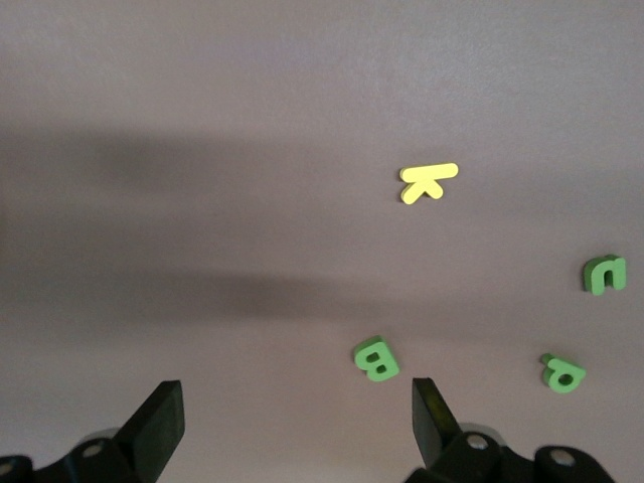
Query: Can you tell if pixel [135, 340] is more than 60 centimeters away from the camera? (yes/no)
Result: No
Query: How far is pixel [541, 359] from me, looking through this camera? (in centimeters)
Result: Approximately 28.6 centimeters.
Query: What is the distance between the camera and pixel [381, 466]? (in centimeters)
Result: Approximately 31.3 centimeters.
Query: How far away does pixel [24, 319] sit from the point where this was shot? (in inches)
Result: That's 10.2 inches.
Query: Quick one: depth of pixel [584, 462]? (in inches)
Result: That's 3.6 inches.
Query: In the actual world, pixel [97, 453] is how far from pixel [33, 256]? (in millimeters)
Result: Roughly 197 millimeters.
